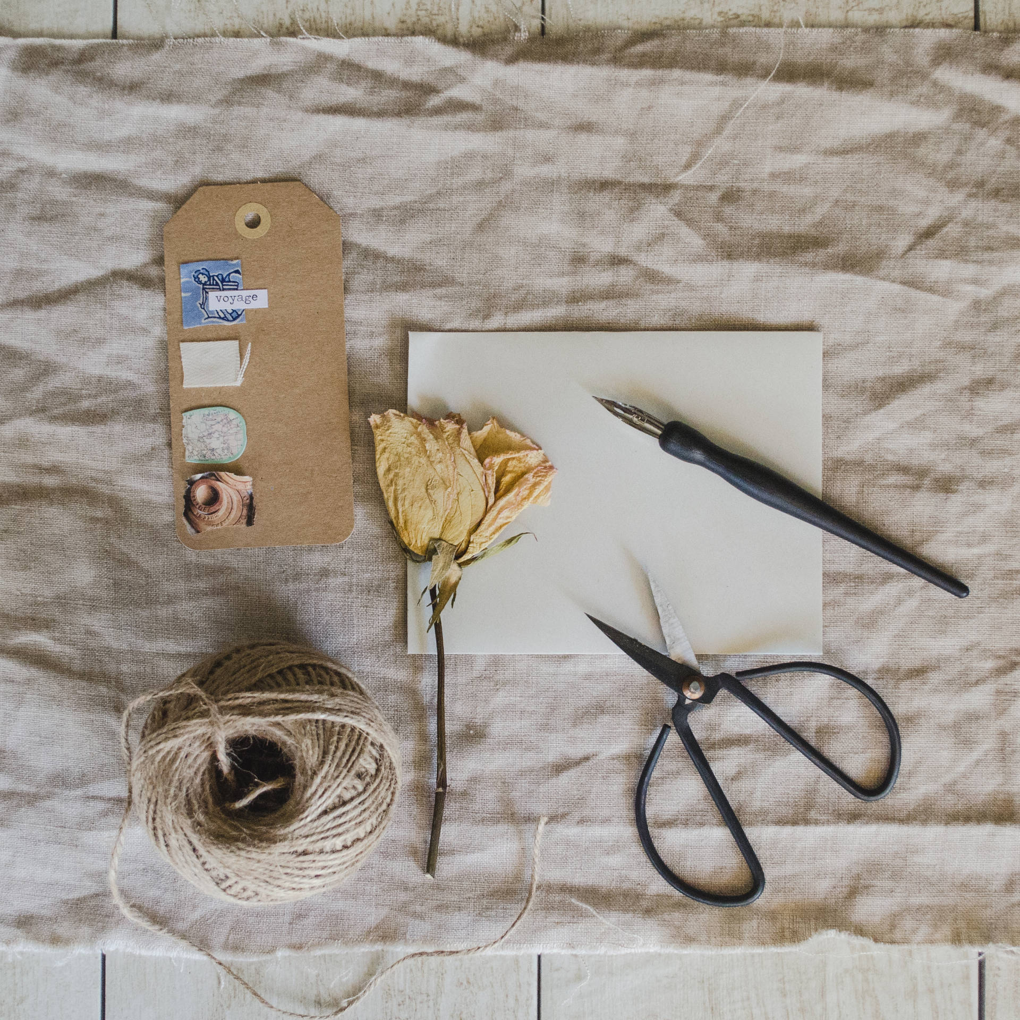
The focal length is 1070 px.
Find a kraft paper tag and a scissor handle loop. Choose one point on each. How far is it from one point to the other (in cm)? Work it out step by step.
Kraft paper tag: at (282, 368), depth ≈ 38.0 cm
Scissor handle loop: at (722, 811), depth ≈ 36.8 cm
Difference across the image ≈ 21.7 cm
Depth difference = 38.0 − 36.8 = 1.2 cm
Distance = √(difference across the image² + depth difference²) = √(21.7² + 1.2²) = 21.7 cm
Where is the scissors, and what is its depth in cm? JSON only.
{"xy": [701, 697], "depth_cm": 36.2}
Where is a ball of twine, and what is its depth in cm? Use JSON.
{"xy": [263, 773], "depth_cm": 35.3}
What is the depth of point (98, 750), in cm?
38.3
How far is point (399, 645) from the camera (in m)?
0.382
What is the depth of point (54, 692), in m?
0.385
